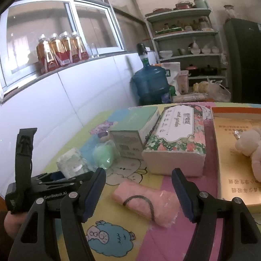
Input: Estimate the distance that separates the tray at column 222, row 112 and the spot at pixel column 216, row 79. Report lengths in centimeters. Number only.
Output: 173.8
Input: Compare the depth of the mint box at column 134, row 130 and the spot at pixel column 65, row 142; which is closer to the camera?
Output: mint box at column 134, row 130
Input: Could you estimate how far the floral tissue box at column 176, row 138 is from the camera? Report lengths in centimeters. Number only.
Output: 15.3
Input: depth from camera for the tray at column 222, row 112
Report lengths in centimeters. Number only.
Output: 22.1
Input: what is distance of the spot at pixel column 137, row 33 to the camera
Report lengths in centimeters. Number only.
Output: 152.9
